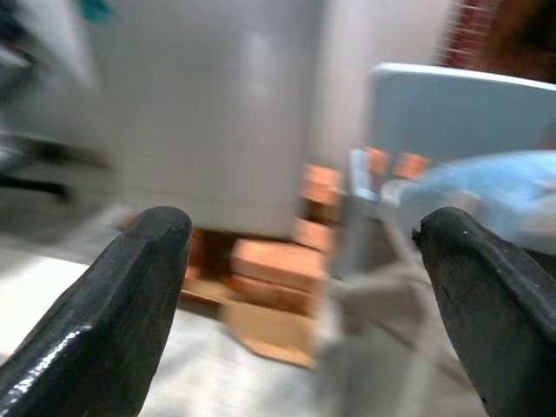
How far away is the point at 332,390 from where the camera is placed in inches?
31.06

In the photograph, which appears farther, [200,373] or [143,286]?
[200,373]

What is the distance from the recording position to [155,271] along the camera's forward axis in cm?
7.5

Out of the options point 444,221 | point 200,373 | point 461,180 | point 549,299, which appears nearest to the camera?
point 549,299

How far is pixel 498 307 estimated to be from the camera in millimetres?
68

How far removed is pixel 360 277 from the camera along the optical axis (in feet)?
3.302

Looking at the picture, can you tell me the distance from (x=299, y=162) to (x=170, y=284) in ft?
2.342

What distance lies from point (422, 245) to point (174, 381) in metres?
0.822

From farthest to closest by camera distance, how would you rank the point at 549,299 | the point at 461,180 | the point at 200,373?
1. the point at 200,373
2. the point at 461,180
3. the point at 549,299

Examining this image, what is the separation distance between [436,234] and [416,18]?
3.171ft

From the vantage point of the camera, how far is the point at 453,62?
35.88 inches

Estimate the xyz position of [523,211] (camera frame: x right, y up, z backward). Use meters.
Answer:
(0.243, -0.007, -0.345)

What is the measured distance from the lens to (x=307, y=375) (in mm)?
806

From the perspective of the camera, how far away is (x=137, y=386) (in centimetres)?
7.2

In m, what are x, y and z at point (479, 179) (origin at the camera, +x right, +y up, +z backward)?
(0.227, 0.028, -0.393)

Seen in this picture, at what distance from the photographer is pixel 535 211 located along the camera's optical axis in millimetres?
339

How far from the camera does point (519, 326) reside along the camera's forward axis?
0.062 meters

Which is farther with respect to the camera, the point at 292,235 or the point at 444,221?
the point at 292,235

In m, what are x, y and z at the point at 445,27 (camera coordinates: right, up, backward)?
(0.420, 0.443, -0.874)

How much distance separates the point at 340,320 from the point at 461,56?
0.750m

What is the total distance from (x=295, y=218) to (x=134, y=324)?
2.576ft

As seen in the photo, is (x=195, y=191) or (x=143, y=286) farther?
(x=195, y=191)

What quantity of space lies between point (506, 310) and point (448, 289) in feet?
0.066
